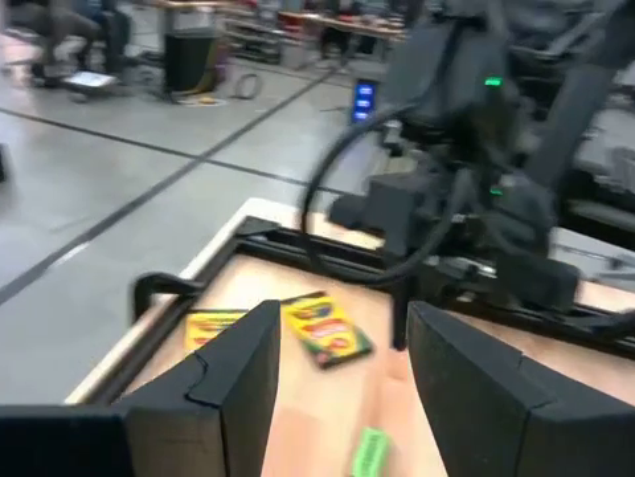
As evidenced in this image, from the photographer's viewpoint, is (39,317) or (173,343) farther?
(39,317)

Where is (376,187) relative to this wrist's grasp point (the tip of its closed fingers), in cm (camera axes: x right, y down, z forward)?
(3.0, -5.2, 16.5)

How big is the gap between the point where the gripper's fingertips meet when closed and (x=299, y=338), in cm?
39.4

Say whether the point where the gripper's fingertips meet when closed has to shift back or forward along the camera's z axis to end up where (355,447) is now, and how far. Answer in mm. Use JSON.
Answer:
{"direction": "forward", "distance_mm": 277}

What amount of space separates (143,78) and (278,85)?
1588 millimetres

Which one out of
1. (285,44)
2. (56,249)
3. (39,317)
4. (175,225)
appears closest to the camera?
(39,317)

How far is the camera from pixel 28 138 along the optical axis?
2.87m

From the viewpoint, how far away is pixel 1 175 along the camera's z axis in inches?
91.34

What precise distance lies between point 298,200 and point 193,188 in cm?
65.2

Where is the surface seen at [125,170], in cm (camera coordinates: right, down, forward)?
(-123.5, -43.7, 270.7)

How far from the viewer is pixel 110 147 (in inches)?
115.80

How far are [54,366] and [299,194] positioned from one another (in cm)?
175.7

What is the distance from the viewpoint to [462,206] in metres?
0.28

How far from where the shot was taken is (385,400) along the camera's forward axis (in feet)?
1.44

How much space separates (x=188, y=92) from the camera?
13.807 feet

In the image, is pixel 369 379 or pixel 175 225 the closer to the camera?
pixel 369 379

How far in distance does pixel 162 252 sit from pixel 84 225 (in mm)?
455

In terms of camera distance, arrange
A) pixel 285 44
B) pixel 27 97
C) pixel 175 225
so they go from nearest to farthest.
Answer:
1. pixel 175 225
2. pixel 27 97
3. pixel 285 44

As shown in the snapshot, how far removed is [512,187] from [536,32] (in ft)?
0.34

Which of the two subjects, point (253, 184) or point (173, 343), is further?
point (253, 184)

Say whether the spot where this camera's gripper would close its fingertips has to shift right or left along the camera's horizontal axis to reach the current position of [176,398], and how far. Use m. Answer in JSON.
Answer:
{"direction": "left", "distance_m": 0.027}

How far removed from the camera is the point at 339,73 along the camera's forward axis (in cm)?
591.6

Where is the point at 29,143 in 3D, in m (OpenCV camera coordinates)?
(-1.925, -0.633, 2.792)

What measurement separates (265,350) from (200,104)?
14.460ft

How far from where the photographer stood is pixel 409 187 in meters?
0.26

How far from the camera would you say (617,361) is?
1.795 feet

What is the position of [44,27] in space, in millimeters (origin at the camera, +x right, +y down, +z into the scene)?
(-2263, -1747, 3461)
